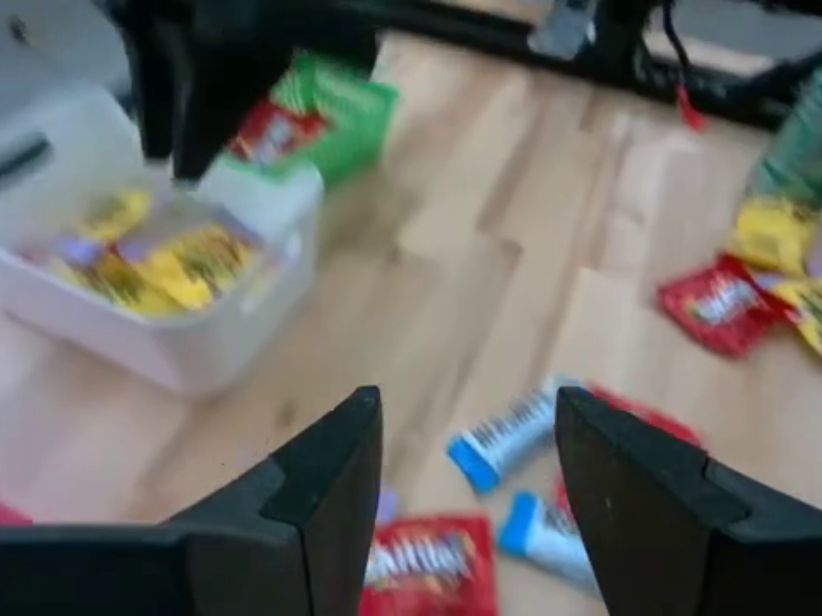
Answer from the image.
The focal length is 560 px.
[request] More than 0.093 metres wide: is that true of the red packet @ (714, 300)?
1. No
2. Yes
[reply] 1
[request] Estimate the distance that separates the white bin @ (14, 185) and the yellow Sour Patch packet @ (110, 279).
1. 0.087 metres
2. 0.052 metres
3. 0.250 metres
4. 0.148 metres
[reply] 1
